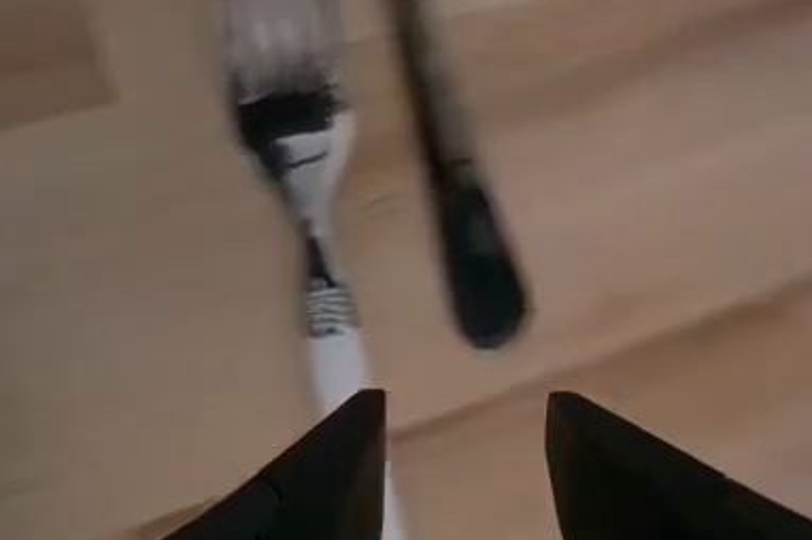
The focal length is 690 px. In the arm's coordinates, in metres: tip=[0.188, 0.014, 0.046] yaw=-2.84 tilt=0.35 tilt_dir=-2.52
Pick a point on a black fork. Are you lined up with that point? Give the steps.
Black fork: pixel (443, 171)
Going straight down, the gripper lands at: (373, 330)
Offset right in the image: about 0.016 m
Offset up in the image: about 0.037 m
Image right, in the arm's axes = (cos(yaw), sin(yaw)) = (cos(-2.84), sin(-2.84)) = (-0.955, -0.297)
Image up, in the arm's axes = (-sin(yaw), cos(yaw)) = (0.297, -0.955)
Move = offset right * image right + offset up * image up = 0.016 * (-0.955, -0.297) + 0.037 * (0.297, -0.955) = (-0.004, -0.040) m
Target = tip + move = (0.188, 0.014) + (-0.004, -0.040) = (0.184, -0.026) m
Distance to move = sqrt((-0.004)^2 + (-0.040)^2) = 0.040 m
Lined up (within 0.02 m)? 0.040 >= 0.02, so no
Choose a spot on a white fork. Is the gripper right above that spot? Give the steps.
White fork: pixel (313, 256)
Going straight down, the gripper lands at: (373, 330)
Offset right in the image: about -0.014 m
Offset up in the image: about 0.019 m
Image right, in the arm's axes = (cos(yaw), sin(yaw)) = (cos(-2.84), sin(-2.84)) = (-0.955, -0.297)
Image up, in the arm's axes = (-sin(yaw), cos(yaw)) = (0.297, -0.955)
Move = offset right * image right + offset up * image up = -0.014 * (-0.955, -0.297) + 0.019 * (0.297, -0.955) = (0.019, -0.014) m
Target = tip + move = (0.188, 0.014) + (0.019, -0.014) = (0.207, 0.000) m
Distance to move = sqrt(0.019^2 + (-0.014)^2) = 0.024 m
Lined up (within 0.02 m)? 0.024 >= 0.02, so no
